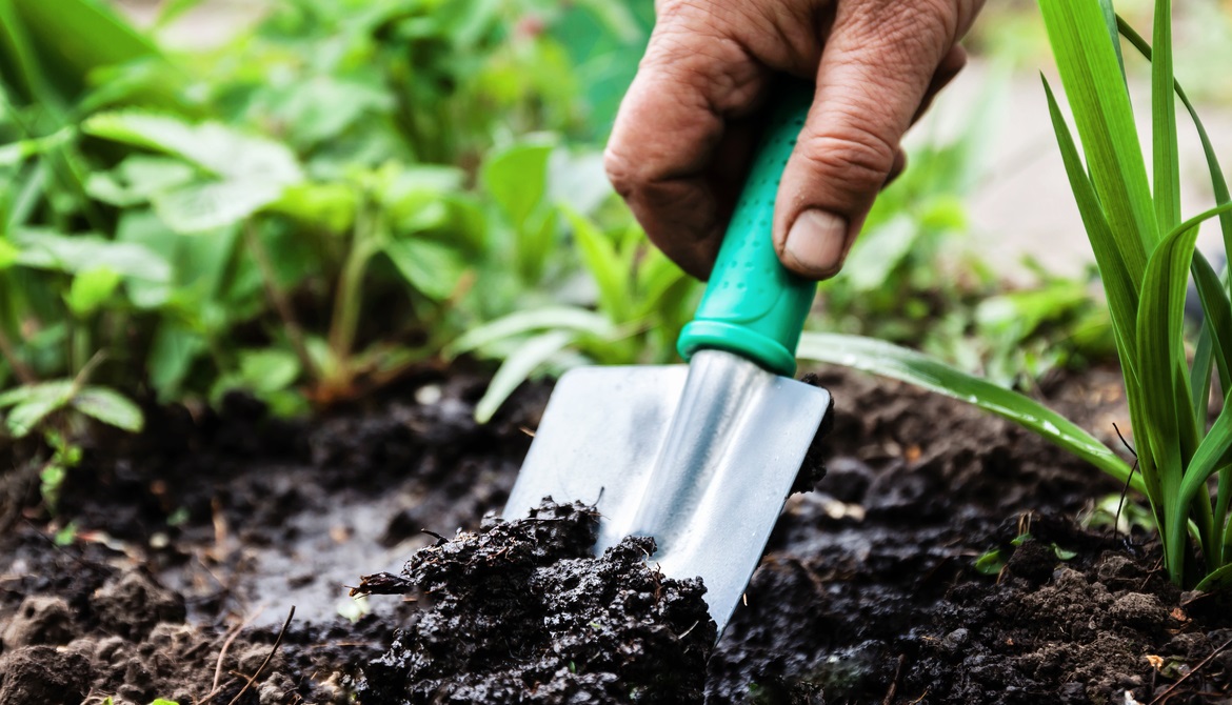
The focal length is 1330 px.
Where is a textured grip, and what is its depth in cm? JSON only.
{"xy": [753, 263], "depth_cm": 36.1}
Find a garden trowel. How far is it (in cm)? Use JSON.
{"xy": [696, 411], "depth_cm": 34.9}
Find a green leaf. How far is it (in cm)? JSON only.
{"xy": [961, 391], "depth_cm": 34.6}
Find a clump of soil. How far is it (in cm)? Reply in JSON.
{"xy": [542, 619], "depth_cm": 31.6}
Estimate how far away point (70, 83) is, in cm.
52.3
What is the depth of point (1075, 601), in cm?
32.1
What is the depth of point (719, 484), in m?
0.34
